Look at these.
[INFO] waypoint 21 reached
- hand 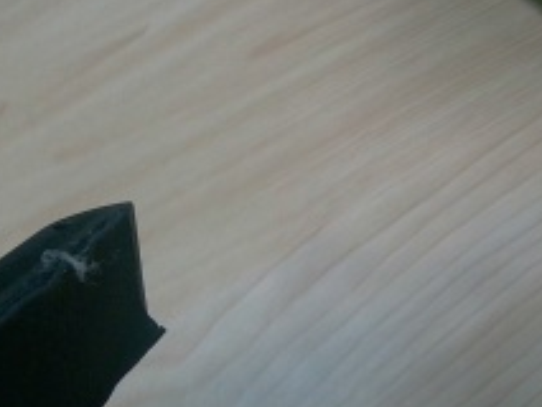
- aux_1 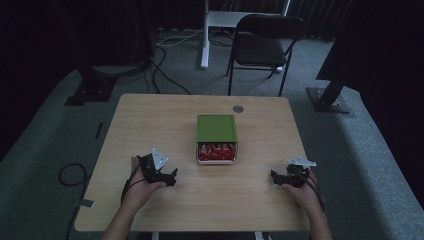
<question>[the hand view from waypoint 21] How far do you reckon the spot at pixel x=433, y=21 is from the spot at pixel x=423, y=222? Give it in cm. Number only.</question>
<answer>9.1</answer>
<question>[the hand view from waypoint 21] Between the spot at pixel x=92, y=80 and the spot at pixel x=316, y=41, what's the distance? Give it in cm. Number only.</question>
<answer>10.6</answer>
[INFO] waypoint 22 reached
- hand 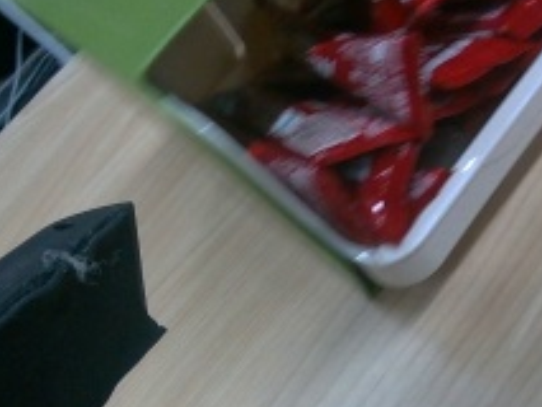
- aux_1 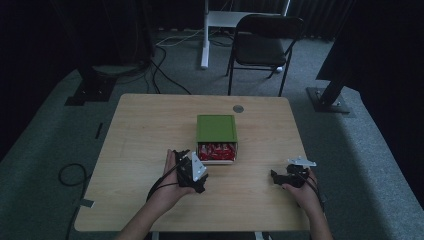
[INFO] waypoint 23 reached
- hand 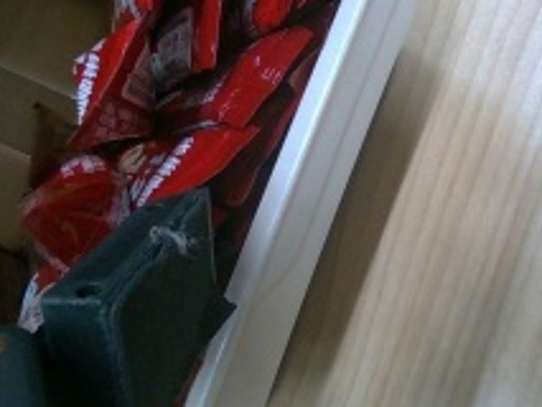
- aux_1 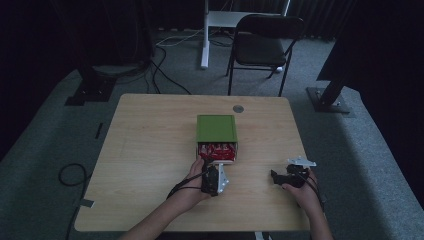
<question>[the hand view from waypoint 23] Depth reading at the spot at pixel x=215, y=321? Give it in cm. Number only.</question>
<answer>10.5</answer>
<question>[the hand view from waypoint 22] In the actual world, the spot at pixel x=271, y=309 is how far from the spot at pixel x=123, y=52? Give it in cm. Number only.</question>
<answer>13.4</answer>
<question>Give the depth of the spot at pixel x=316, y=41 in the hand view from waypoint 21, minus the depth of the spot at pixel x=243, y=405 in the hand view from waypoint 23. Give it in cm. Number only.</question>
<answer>10.6</answer>
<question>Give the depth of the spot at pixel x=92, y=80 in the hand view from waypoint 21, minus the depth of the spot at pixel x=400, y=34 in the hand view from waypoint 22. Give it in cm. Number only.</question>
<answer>11.5</answer>
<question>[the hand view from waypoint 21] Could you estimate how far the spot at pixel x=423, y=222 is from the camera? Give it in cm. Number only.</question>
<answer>17.0</answer>
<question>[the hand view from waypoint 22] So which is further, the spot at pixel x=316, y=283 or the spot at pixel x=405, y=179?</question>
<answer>spot at pixel x=316, y=283</answer>
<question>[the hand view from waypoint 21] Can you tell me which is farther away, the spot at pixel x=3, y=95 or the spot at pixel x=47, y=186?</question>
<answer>spot at pixel x=3, y=95</answer>
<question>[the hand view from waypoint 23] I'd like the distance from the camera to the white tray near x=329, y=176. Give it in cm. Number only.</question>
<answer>12.5</answer>
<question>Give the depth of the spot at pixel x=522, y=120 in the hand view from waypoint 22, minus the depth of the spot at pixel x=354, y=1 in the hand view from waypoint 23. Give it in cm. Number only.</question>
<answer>3.0</answer>
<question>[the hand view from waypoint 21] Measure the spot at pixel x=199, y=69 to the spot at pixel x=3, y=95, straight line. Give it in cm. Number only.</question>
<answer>10.3</answer>
